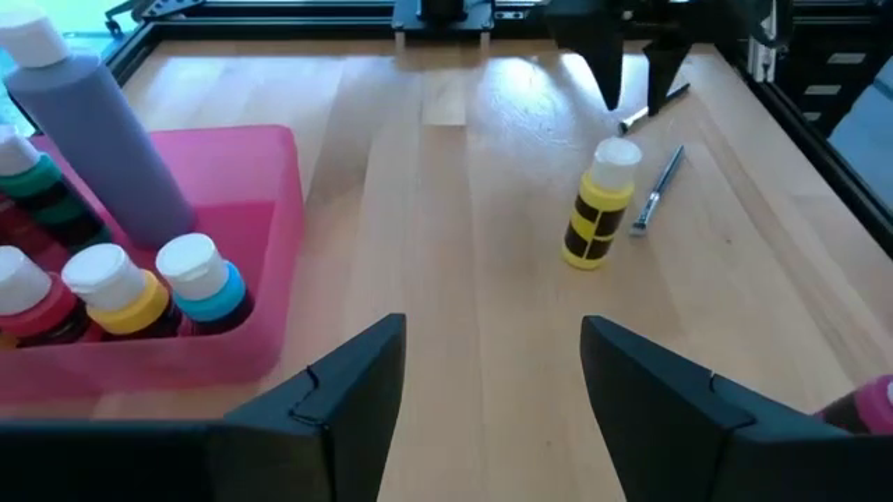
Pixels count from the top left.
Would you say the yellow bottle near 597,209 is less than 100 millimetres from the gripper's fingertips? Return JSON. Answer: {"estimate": false}
